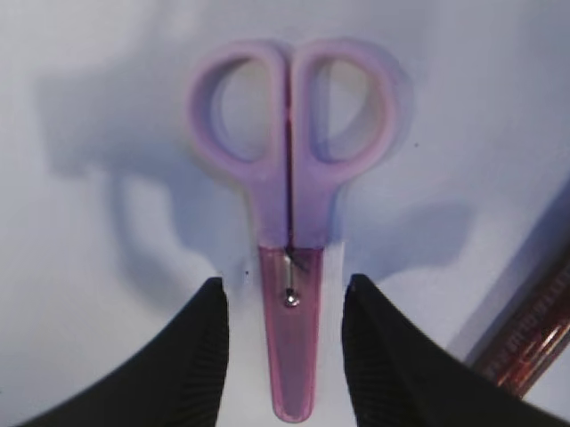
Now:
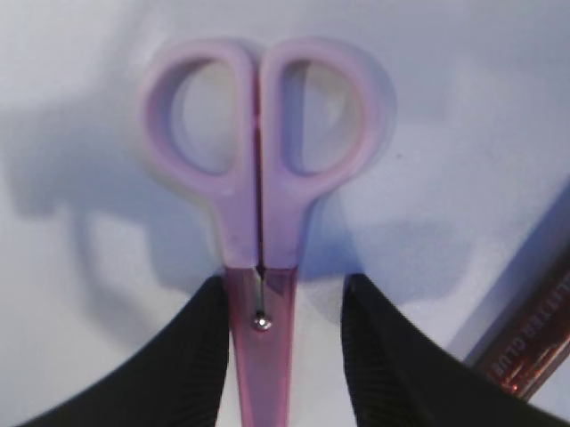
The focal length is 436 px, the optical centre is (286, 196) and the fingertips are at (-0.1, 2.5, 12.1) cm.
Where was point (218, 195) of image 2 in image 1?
[252, 180]
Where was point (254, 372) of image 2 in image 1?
[282, 346]
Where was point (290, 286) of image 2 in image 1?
[317, 266]
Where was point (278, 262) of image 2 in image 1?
[306, 243]
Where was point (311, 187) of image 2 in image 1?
[336, 174]
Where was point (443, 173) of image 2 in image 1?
[457, 160]
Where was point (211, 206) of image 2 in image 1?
[245, 191]
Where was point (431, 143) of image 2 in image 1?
[445, 133]
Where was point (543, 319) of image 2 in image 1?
[548, 306]
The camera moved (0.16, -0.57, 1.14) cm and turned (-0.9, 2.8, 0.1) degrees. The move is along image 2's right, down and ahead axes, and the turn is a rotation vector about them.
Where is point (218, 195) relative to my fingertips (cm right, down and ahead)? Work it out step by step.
Match in image 1: (252, 180)
Lens distortion: small
Without the rotation = (252, 180) rotated by (0.9, -2.8, -0.1) degrees = (230, 173)
Disparity in y = 173 − 195 = -22 px
Pixels from centre = 173 − 196 = -23 px
Depth = (focal length × move down − pixels from centre × move ahead) / disparity = (436 × (-0.57) − (-23) × 1.14) / (-22) = (-248.52 − (-26.22)) / (-22) = -222.3 / (-22) = 10.1 cm
Right of the camera = (x − centre x) × depth / focal length = (218 − 286) × 10.1 / 436 = -1.6 cm
Down from the camera = (y − centre y) × depth / focal length = (195 − 196) × 10.1 / 436 = 0.0 cm
From the fingertips = (right, down, depth) − fingertips = (-1.6, 0.0, 10.1) − (-0.1, 2.5, 12.1) = (-1.5, -2.5, -2.0) cm
Between the fingers? no
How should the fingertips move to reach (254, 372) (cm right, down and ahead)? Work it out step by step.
Match in image 1: (282, 346)
Lens distortion: small
Without the rotation = (282, 346) rotated by (0.9, -2.8, -0.1) degrees = (261, 339)
Disparity in y = 339 − 372 = -33 px
Pixels from centre = 339 − 196 = 143 px
Depth = (focal length × move down − pixels from centre × move ahead) / disparity = (436 × (-0.57) − 143 × 1.14) / (-33) = (-248.52 − 163.02) / (-33) = -411.54 / (-33) = 12.5 cm
Right of the camera = (x − centre x) × depth / focal length = (254 − 286) × 12.5 / 436 = -0.9 cm
Down from the camera = (y − centre y) × depth / focal length = (372 − 196) × 12.5 / 436 = 5.0 cm
From the fingertips = (right, down, depth) − fingertips = (-0.9, 5.0, 12.5) − (-0.1, 2.5, 12.1) = (-0.8, 2.5, 0.4) cm
Between the fingers? no
